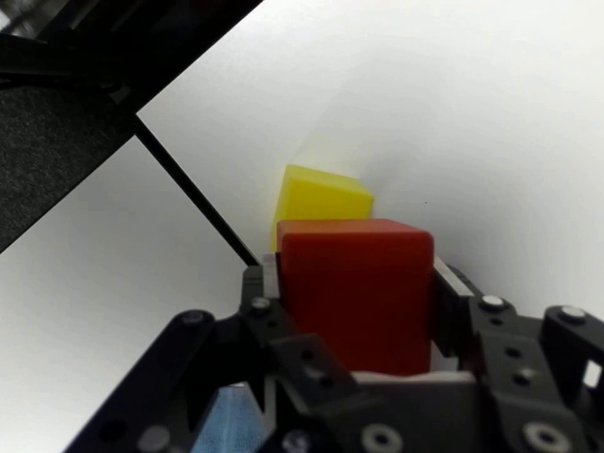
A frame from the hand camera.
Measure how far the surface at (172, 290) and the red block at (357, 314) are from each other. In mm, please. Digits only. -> 200
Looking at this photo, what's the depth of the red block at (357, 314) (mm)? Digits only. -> 151
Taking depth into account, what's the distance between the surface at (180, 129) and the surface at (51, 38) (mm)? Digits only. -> 569
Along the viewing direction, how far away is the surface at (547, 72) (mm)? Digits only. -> 281
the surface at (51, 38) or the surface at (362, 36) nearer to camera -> surface at (362, 36)
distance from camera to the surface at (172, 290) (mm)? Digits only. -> 313
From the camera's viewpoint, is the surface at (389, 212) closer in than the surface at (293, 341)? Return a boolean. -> false
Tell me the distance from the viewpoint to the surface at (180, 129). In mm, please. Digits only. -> 278
